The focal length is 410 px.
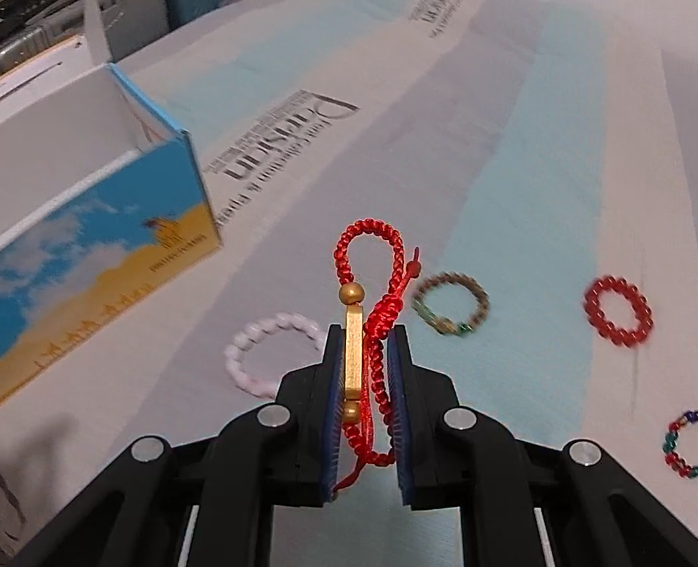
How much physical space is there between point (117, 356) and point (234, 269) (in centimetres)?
12.3

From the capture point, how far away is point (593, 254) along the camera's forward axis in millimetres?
353

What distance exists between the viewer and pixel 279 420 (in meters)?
0.081

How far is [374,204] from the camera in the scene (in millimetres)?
386

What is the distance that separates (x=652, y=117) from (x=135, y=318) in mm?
789

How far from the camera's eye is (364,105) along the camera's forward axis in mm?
501

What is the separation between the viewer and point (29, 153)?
0.338 metres

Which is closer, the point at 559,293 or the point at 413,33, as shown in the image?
the point at 559,293

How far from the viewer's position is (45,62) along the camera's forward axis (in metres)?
0.443

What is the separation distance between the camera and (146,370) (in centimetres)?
27.7

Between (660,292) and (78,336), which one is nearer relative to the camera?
(78,336)

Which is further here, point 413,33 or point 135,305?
point 413,33

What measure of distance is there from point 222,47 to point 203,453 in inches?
29.42

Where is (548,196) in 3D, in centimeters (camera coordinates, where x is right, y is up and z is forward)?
(21.8, 9.2, 40.1)

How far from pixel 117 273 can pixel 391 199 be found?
10.19 inches

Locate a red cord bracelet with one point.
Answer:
(376,285)

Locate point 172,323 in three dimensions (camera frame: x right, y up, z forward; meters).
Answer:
(-0.139, -0.034, 0.301)

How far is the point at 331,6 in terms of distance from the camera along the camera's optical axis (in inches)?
28.82
